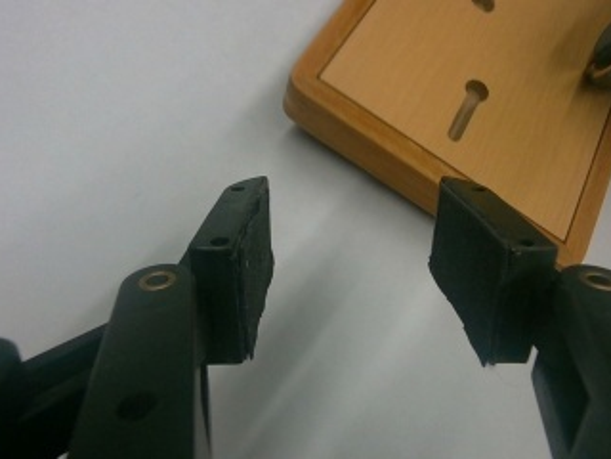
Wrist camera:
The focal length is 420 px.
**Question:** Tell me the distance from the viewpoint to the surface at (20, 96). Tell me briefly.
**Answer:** Somewhere near 6.0 inches.

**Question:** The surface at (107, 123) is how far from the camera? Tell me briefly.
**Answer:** It's about 6.1 inches away.

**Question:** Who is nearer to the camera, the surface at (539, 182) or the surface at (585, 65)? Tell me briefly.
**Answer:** Should be the surface at (539, 182).

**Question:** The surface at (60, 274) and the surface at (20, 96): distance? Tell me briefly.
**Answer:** Roughly 2.7 inches.

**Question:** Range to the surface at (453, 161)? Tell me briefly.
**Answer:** I'd estimate 6.0 inches.

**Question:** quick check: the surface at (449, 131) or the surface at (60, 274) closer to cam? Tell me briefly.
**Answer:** That would be the surface at (60, 274).

